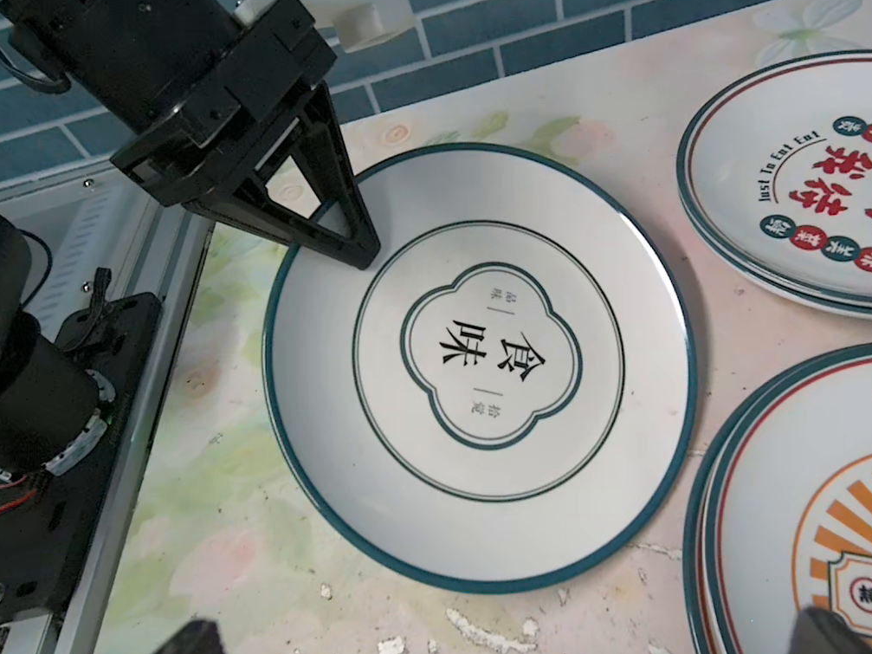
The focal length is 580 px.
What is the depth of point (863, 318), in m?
0.295
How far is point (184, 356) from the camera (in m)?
0.387
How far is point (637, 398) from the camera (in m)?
0.276
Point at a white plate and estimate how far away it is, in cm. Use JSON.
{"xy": [480, 377], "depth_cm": 27.7}
